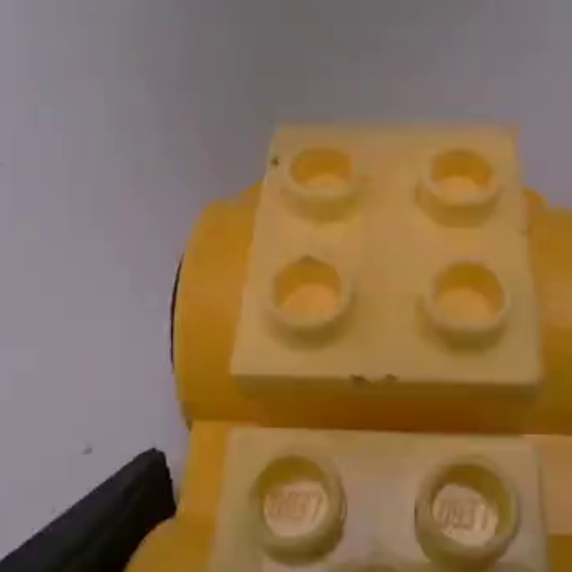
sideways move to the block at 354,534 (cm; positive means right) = -0.2
